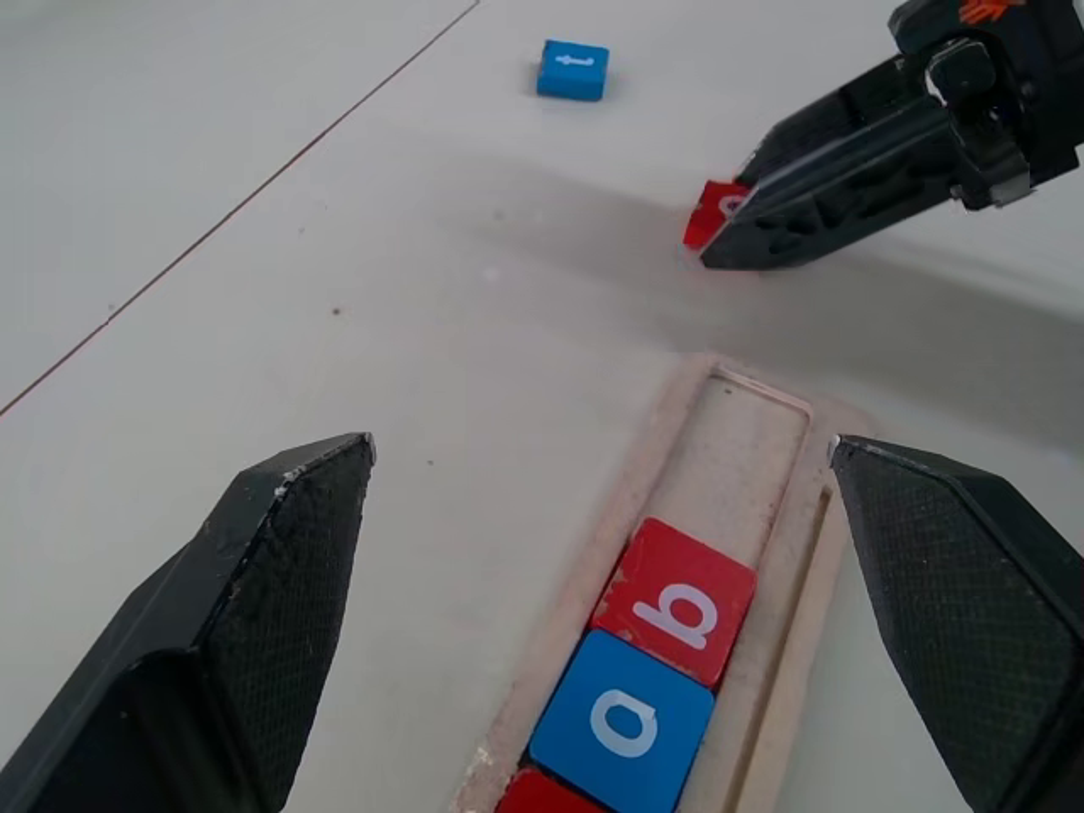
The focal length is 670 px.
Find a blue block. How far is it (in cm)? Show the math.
Pixel: (622, 724)
Endpoints: (557, 691), (690, 765)
Span in the image = √((690 − 557)² + (765 − 691)²) = 152 px
Physical span ≈ 3.0 cm
Distance from the camera = focal length × physical span ÷ span in the image = 670 × 3.0 ÷ 152 = 13.2 cm
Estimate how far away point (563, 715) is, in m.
0.14
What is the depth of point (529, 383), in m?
0.19
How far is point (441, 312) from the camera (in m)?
0.21
